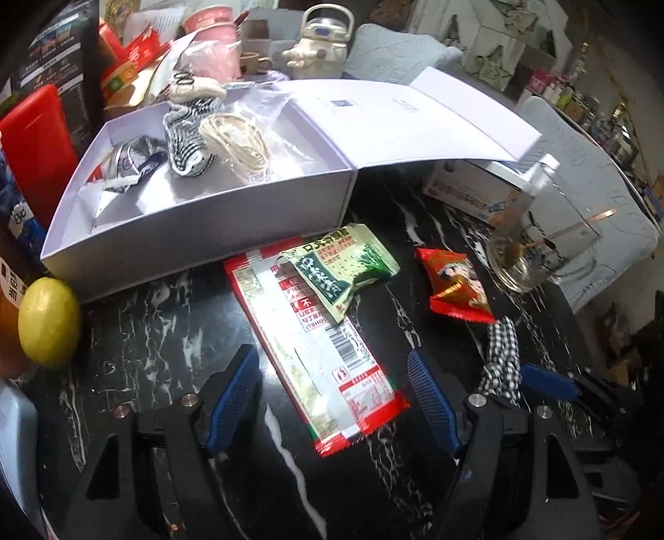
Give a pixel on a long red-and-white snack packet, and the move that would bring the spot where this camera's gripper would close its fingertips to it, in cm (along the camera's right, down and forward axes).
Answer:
[315,353], offset (-0.8, 0.5, 0.6)

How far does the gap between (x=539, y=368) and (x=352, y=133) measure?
0.236 metres

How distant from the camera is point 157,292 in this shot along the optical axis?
0.145 metres

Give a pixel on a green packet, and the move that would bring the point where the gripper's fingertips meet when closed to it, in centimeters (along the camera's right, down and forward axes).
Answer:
[340,270], offset (0.7, -4.1, 3.3)

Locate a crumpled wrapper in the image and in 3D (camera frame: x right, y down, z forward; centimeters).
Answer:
[132, 162], at (-16.3, -9.7, 14.5)

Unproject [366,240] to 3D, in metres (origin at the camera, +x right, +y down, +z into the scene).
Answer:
(0.027, -0.029, 0.185)

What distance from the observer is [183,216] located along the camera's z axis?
12.2 cm

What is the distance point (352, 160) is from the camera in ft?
0.511

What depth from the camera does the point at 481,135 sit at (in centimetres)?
23.3

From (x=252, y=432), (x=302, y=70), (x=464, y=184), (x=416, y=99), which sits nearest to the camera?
(x=252, y=432)

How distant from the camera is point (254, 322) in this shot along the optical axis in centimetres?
14.2

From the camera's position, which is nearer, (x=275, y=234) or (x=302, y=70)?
(x=275, y=234)

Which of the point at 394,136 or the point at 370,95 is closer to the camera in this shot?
the point at 394,136

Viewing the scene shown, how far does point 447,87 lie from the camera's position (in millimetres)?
265

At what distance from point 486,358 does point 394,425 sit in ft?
0.297

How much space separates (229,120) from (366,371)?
0.230m

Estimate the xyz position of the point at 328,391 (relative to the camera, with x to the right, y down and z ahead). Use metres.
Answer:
(-0.001, 0.059, 0.126)

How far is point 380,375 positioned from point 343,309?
44 millimetres

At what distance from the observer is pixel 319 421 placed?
0.383 feet

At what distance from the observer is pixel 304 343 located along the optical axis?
0.138 meters

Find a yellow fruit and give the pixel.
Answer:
(47, 328)

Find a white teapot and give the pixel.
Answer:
(319, 46)

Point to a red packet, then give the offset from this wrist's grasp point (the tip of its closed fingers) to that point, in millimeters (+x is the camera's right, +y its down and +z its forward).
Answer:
[456, 287], offset (81, -31, 19)
